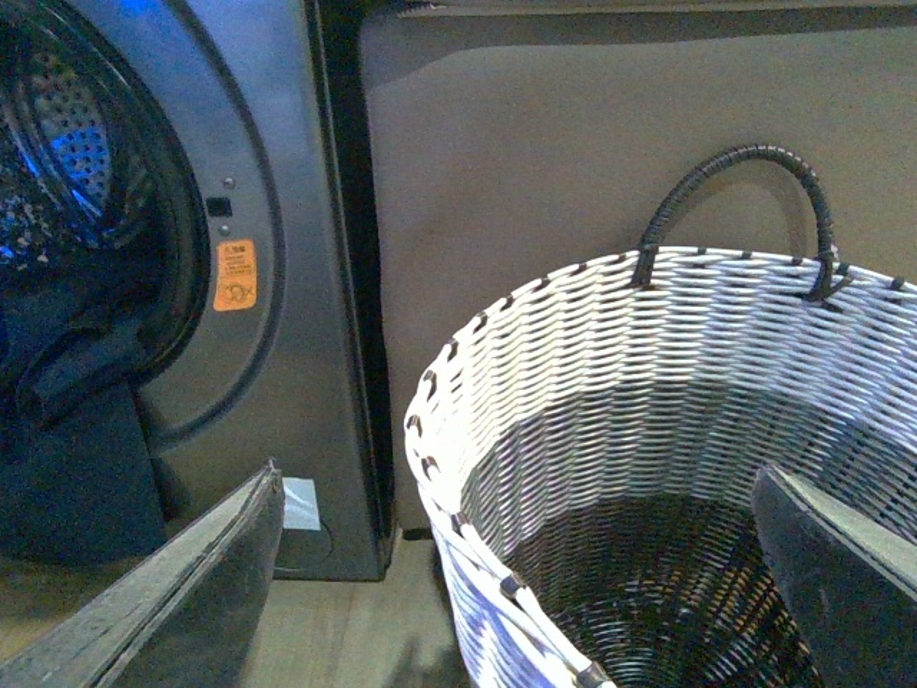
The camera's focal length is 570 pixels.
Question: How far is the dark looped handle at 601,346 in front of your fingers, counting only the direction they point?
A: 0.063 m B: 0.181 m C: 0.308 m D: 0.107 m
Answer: C: 0.308 m

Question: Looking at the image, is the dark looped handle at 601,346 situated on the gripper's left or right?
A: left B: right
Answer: B: right

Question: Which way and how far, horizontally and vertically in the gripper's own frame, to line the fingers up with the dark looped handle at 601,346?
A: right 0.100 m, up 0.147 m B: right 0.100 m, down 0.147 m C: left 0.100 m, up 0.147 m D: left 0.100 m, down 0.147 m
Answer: B: right 0.100 m, down 0.147 m

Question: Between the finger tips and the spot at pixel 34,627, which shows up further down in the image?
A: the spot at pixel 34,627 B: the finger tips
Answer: A: the spot at pixel 34,627

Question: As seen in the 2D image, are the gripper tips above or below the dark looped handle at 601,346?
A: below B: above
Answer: A: below

